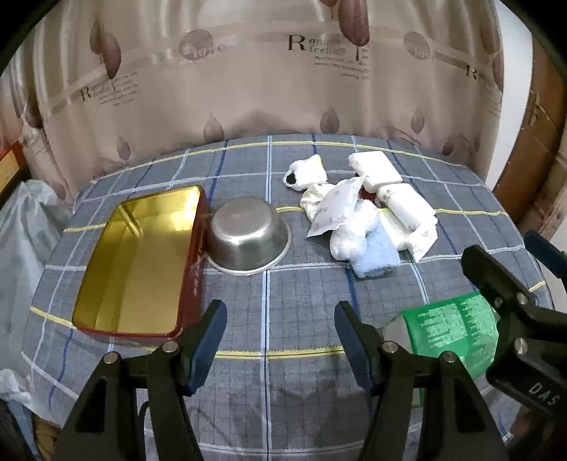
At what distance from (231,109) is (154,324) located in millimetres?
457

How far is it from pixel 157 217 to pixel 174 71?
0.33 metres

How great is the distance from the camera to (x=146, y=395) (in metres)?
0.17

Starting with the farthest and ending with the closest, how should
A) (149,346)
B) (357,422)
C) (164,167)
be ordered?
1. (164,167)
2. (149,346)
3. (357,422)

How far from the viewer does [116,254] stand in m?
0.29

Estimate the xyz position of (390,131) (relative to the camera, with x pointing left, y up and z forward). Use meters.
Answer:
(-0.305, 0.311, 0.484)

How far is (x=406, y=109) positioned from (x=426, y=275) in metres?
0.46

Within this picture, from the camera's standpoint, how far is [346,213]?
0.25 meters

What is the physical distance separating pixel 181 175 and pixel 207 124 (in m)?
0.14

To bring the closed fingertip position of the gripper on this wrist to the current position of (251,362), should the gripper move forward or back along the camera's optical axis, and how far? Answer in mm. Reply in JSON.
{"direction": "forward", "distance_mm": 70}

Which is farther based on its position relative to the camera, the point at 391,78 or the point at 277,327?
the point at 391,78

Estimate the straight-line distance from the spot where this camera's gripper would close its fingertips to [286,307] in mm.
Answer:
117

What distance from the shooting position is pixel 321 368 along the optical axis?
19.4 cm

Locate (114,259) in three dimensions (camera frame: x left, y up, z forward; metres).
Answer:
(0.273, -0.024, 0.284)

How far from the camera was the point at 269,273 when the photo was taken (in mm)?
271

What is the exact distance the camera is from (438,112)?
40.7cm

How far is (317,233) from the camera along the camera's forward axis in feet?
0.93

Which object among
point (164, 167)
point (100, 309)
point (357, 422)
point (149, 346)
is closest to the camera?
point (357, 422)

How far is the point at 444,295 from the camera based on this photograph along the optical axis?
233 millimetres

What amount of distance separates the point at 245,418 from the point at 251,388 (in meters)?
0.04

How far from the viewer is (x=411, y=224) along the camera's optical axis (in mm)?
261

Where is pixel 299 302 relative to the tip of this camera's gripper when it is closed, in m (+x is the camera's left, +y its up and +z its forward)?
(-0.023, -0.032, 0.113)

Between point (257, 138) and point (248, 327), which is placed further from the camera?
point (257, 138)

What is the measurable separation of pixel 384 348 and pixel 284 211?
0.29 meters

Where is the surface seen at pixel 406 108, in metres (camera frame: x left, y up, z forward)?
(-0.339, 0.362, 0.420)

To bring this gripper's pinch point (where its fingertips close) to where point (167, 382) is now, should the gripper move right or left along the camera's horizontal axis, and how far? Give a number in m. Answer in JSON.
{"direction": "left", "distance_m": 0.037}
